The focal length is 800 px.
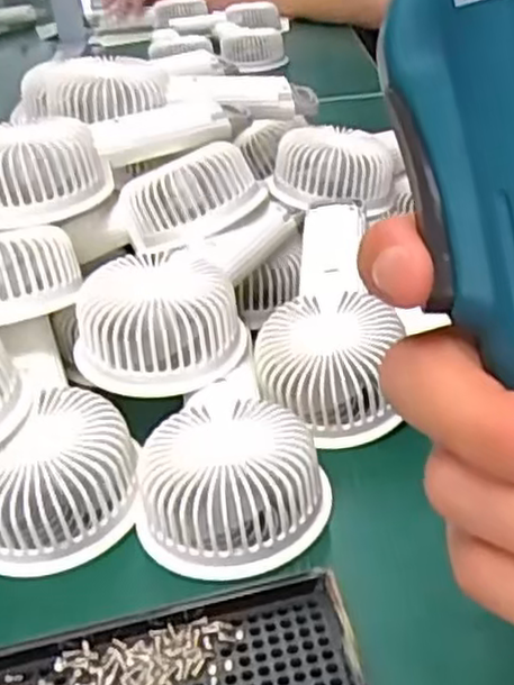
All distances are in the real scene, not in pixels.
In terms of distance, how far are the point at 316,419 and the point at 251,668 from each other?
0.141 metres

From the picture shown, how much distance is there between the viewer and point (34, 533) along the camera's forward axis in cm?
36.3

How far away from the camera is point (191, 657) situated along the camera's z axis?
303 mm

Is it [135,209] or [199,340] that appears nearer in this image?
[199,340]

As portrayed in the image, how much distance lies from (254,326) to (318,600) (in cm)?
22.5

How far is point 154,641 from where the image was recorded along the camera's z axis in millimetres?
310

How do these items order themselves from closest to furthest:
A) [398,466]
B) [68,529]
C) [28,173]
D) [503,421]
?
[503,421] < [68,529] < [398,466] < [28,173]

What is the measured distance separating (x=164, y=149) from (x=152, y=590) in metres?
0.267

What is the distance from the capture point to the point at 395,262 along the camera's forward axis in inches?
6.60

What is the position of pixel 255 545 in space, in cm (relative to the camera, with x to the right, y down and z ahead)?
(0.0, 8.8, 35.0)

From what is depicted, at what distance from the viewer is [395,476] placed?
1.307 ft

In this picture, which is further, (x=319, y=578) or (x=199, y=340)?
(x=199, y=340)

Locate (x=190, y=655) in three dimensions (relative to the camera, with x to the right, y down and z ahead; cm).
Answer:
(-2.4, 11.6, 30.4)

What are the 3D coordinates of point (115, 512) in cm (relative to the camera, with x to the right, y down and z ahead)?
(-6.4, 7.7, 37.5)

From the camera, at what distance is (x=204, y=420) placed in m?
0.378

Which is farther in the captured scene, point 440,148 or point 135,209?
point 135,209

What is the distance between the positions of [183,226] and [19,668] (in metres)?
0.257

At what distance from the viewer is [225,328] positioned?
422 millimetres

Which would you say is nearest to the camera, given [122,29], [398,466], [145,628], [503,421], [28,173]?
[503,421]

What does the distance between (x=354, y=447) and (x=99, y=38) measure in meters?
0.953

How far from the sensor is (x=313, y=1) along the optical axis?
113.7cm

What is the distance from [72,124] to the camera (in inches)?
19.31

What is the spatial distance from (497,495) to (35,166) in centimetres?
36.8
